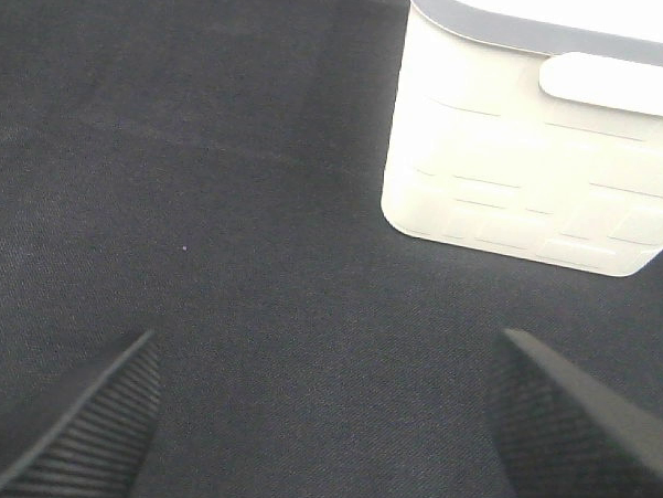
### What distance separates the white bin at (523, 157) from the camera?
34.6cm.

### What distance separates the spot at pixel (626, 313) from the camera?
42.7cm.

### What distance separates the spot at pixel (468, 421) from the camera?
36.7cm.

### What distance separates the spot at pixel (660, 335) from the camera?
41.8cm.

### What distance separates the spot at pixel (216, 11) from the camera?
62.8cm.

